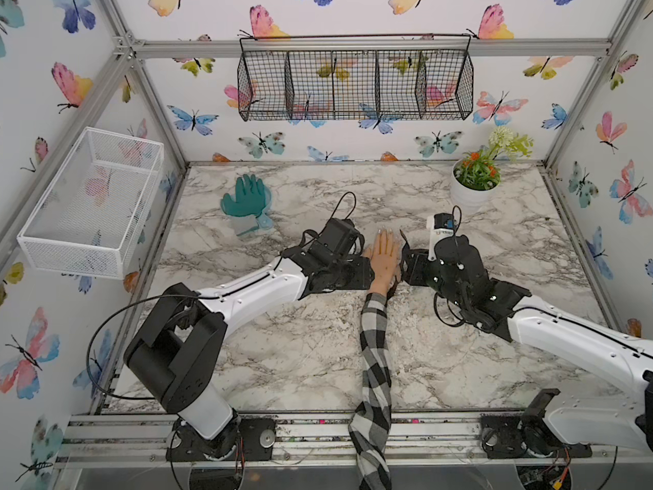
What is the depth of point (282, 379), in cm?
83.1
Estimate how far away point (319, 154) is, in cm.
125.8
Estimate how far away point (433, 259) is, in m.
0.736
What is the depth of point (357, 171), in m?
1.224
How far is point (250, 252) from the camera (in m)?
1.030
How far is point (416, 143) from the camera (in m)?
1.221
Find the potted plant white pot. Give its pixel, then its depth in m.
(476, 175), 1.000 m
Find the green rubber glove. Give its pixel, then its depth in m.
(253, 196), 1.141 m
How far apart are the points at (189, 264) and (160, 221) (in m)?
0.232
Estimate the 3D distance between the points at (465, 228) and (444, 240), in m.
0.448
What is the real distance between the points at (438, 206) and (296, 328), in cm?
53.1
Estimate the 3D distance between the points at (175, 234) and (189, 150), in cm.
30.9
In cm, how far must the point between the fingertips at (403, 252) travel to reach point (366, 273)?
9.8
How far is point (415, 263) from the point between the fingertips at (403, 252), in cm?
11.0
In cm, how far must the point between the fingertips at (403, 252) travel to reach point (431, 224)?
11.4
